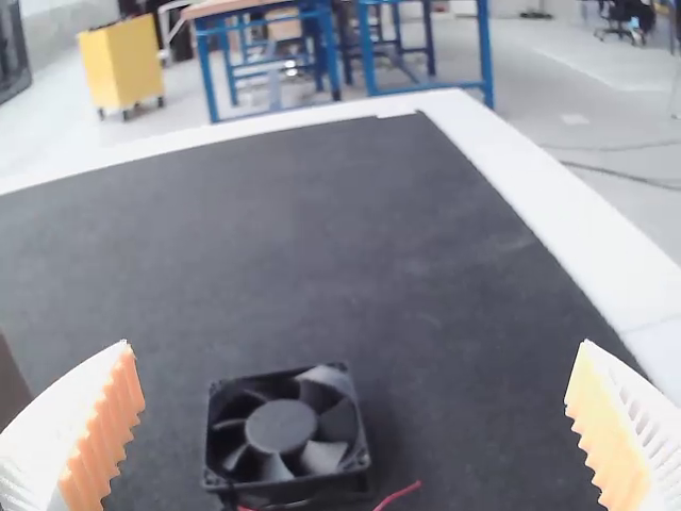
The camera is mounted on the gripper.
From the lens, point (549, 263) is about 0.494 m away.
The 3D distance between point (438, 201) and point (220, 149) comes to 0.418 m.
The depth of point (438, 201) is 0.625 m.
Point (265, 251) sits 0.573 m from the camera.
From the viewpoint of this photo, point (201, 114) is 3.982 m away.
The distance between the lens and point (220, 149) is 0.893 m.
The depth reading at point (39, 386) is 0.420 m.
